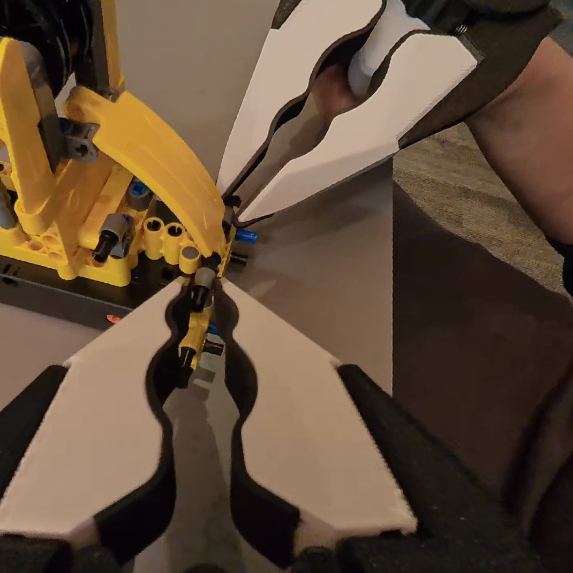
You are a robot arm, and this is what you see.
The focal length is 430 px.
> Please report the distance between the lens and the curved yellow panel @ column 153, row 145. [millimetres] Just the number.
132
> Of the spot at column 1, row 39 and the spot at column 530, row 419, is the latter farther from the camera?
yes
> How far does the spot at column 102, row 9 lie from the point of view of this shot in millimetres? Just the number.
117
